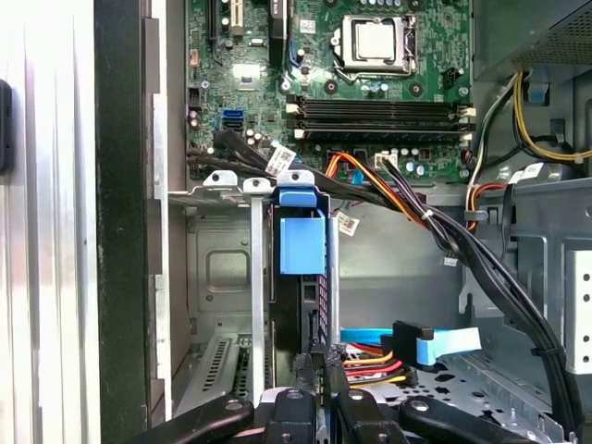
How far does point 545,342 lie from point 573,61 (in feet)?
0.78

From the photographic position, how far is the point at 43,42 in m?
0.31

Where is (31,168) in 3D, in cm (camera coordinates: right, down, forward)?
(-22.5, -4.9, 30.8)

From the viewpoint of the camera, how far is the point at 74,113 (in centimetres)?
31.0

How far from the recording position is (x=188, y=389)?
0.707 feet

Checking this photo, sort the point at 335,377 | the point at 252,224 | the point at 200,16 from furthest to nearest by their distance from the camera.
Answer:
1. the point at 200,16
2. the point at 252,224
3. the point at 335,377

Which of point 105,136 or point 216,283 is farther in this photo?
point 216,283

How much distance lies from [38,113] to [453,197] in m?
0.37

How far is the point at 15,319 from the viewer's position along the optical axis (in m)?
0.31

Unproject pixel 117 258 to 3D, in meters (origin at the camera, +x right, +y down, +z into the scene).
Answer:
(-0.072, 0.013, 0.146)

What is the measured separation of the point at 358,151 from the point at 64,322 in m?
0.29

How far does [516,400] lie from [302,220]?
0.586ft

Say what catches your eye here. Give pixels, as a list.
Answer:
- blue flat cable (444, 347)

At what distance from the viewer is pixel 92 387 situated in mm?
314

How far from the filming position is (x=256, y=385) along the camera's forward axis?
0.17 m

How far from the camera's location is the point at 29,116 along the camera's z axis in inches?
12.09

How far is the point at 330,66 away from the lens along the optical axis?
31.2 centimetres

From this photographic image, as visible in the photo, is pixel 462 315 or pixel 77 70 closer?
pixel 77 70
